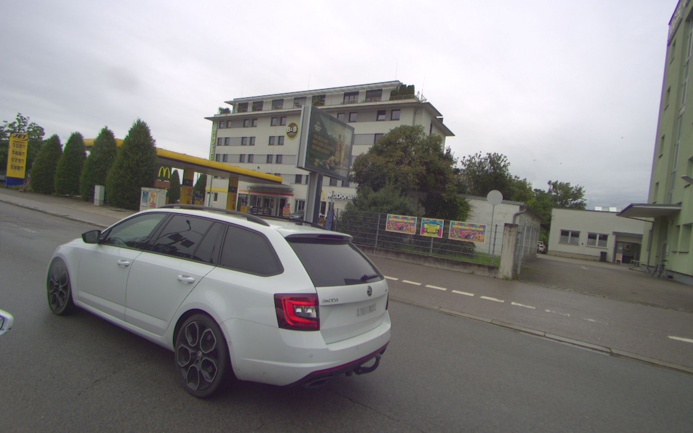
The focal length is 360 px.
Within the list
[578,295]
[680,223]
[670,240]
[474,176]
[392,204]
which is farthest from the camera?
[474,176]

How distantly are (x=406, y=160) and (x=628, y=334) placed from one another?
11.1 m

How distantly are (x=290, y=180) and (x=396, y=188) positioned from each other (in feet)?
125

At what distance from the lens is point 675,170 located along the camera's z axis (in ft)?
75.2

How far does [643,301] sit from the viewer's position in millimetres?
10043

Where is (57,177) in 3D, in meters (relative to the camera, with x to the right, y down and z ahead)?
(-26.63, -4.29, 32.60)

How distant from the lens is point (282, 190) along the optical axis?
52402 mm

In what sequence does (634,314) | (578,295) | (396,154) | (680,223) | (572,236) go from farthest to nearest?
(572,236)
(680,223)
(396,154)
(578,295)
(634,314)

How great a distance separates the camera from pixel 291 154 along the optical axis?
51.8 meters

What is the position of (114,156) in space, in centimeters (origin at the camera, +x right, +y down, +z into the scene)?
(-1863, -536, 2841)

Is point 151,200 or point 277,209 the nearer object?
point 151,200

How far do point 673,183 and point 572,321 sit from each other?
22917mm

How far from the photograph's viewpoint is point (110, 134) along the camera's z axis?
93.6 feet

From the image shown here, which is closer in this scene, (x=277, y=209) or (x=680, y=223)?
(x=680, y=223)

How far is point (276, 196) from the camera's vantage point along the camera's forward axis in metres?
52.9

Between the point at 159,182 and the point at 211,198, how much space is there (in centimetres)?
3792

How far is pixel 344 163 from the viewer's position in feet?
61.6

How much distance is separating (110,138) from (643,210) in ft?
124

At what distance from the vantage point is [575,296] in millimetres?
9893

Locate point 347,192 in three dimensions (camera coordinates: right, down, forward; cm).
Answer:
(-15, -422, 4653)

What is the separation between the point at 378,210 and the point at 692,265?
1525cm

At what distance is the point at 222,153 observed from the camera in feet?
196

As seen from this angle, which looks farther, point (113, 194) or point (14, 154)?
point (14, 154)
